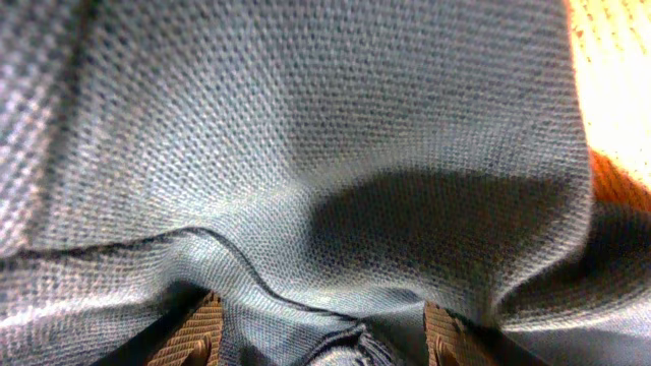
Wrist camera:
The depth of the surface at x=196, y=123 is 5.8 centimetres.
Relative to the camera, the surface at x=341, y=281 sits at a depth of 8.2 centimetres.
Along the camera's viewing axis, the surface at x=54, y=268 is 6.1 centimetres out.
